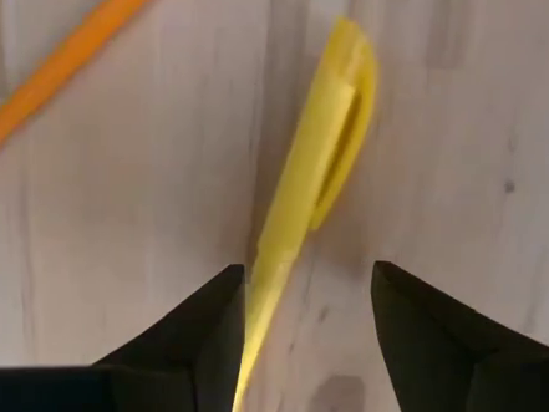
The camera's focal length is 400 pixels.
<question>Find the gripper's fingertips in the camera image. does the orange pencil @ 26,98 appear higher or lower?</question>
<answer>higher</answer>
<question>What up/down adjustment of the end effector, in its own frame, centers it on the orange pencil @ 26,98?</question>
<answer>up: 1.8 in</answer>
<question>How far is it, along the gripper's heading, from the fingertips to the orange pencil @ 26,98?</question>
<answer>approx. 1.1 in</answer>
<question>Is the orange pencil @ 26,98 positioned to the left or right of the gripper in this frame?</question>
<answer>left</answer>
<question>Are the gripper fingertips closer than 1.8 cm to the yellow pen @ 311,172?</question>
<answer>no</answer>
